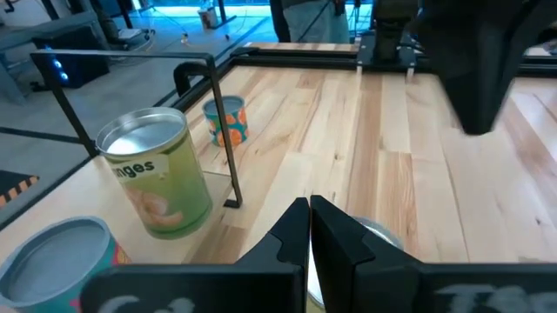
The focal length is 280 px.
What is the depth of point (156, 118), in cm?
23.4
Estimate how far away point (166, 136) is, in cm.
21.0
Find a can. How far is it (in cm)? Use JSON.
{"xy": [144, 140], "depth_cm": 20.8}
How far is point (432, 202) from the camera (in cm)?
32.3
